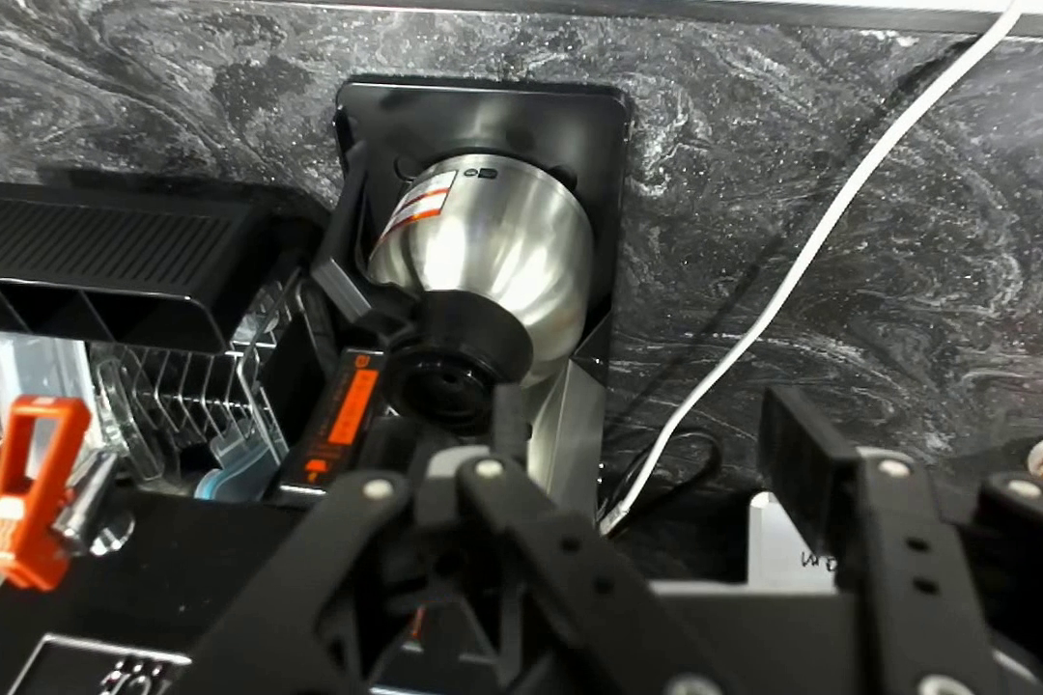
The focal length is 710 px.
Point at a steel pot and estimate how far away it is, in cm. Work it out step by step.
Pixel: (506, 232)
Opposite edges: (407, 193), (584, 309)
Size in the image = √((584 − 407)² + (309 − 193)²) = 212 px
Real size ≈ 15.6 cm
Distance from the camera = focal length × real size ÷ size in the image = 710 × 15.6 ÷ 212 = 52.2 cm
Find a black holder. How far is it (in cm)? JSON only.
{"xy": [72, 261], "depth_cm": 52.9}
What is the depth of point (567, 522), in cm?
10.0
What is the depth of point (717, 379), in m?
0.653
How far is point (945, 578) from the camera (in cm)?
8.8
